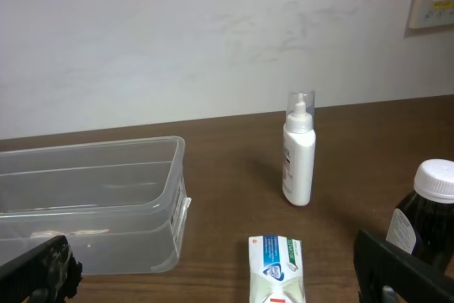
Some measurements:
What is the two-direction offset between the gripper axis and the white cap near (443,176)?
17.1 cm to the right / 2.5 cm down.
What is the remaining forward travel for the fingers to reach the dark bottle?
9.7 cm.
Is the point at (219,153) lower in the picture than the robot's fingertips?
Nope.
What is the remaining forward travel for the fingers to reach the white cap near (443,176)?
9.6 cm.
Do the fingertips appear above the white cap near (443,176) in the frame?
Nope.
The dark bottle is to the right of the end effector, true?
Yep.
